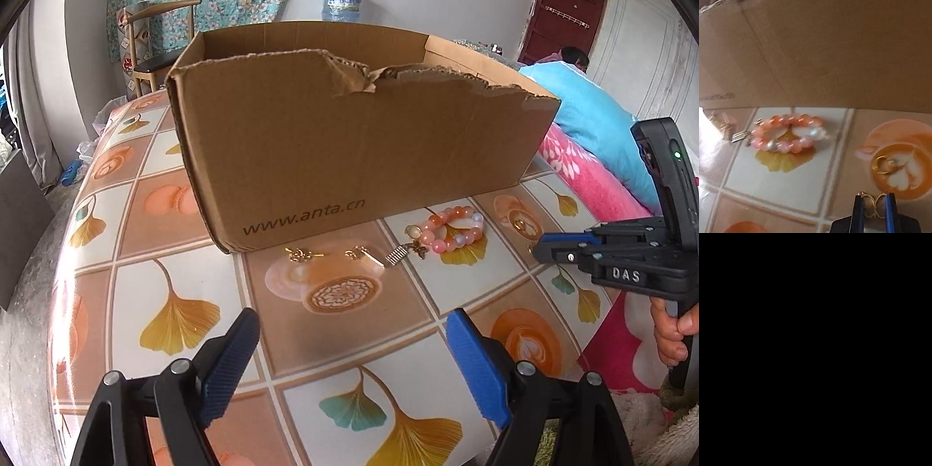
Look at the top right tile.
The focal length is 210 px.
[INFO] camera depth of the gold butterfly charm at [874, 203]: 11.5 cm
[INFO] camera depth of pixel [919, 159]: 12.3 cm
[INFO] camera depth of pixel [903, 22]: 9.3 cm
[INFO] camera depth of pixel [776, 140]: 16.9 cm
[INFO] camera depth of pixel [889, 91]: 13.8 cm
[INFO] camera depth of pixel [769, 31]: 12.3 cm
